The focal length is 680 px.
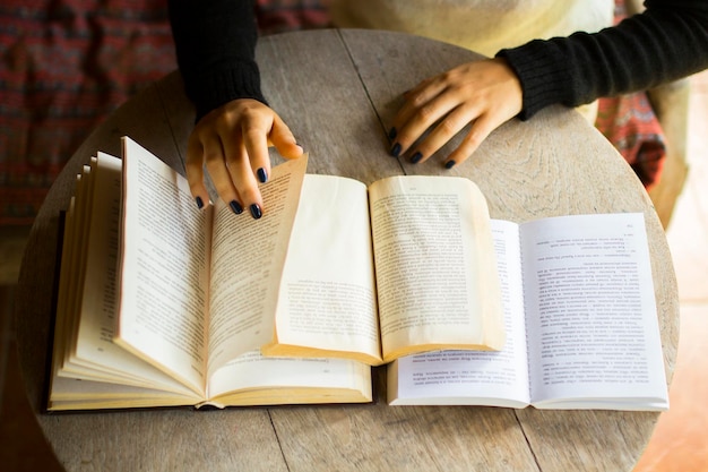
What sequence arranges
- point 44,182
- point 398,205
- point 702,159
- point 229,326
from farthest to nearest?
point 702,159, point 44,182, point 398,205, point 229,326

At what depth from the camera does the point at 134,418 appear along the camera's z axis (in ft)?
2.38

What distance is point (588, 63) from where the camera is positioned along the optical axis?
936 mm

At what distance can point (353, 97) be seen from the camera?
956 mm

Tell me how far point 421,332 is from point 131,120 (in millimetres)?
504

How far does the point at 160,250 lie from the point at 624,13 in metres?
1.26

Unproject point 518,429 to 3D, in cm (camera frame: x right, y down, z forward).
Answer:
(18, 21, 73)

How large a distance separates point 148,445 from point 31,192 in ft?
2.31

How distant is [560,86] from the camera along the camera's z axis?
3.03 feet

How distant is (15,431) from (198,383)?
0.89 meters

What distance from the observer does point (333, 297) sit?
0.71 m

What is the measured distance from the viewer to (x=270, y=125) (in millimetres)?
822

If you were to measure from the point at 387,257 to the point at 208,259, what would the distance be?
0.64 feet

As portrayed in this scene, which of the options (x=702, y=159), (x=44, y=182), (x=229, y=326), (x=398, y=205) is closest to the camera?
(x=229, y=326)

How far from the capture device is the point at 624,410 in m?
0.74

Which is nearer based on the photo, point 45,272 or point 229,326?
point 229,326

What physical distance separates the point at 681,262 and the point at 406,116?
38.6 inches

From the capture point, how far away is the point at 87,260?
2.23ft

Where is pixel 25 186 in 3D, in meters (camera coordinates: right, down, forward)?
(-0.59, -0.09, 1.24)

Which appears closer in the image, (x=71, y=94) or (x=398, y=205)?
(x=398, y=205)

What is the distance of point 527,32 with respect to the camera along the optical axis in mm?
1114

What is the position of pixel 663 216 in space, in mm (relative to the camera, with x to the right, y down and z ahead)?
(596, -37, 1317)

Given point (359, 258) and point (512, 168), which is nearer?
point (359, 258)
